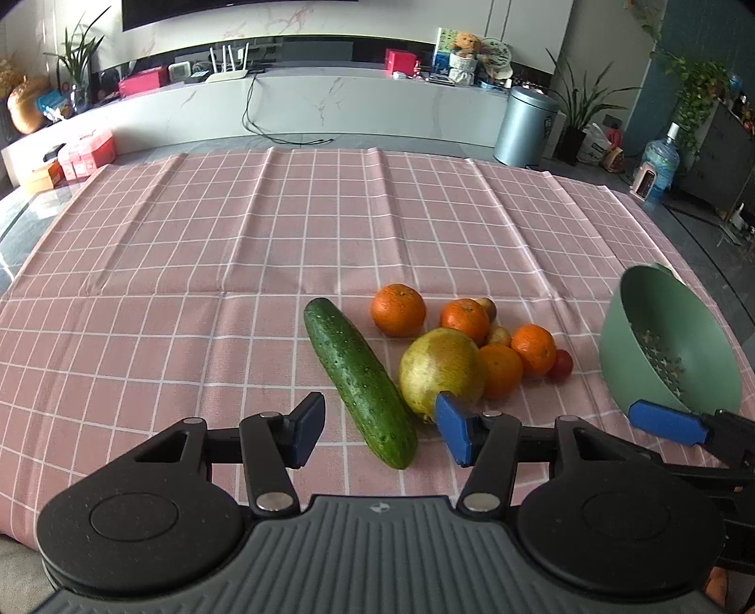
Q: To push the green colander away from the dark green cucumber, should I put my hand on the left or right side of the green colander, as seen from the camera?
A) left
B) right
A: A) left
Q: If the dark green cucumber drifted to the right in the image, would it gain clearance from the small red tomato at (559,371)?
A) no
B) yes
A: A) no
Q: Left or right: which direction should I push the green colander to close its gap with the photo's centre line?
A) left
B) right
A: A) left
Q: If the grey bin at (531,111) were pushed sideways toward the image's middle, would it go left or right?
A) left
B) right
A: A) left
